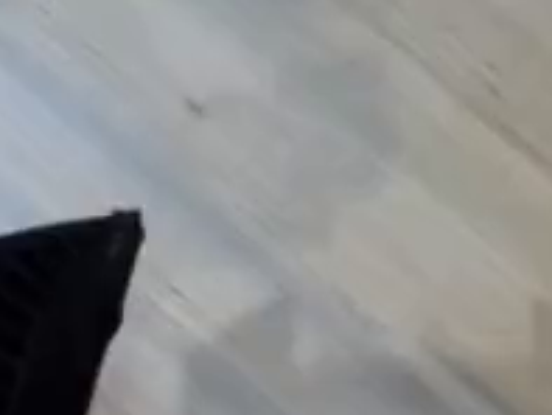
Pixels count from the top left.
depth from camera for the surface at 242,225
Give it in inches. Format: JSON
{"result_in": 17}
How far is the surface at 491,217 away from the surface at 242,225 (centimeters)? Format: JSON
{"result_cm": 11}
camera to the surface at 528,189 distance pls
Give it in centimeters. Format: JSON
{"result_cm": 43}
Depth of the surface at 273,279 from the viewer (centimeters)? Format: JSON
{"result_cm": 43}
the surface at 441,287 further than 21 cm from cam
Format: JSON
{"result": true}
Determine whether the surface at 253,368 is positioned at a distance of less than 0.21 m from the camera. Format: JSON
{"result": false}
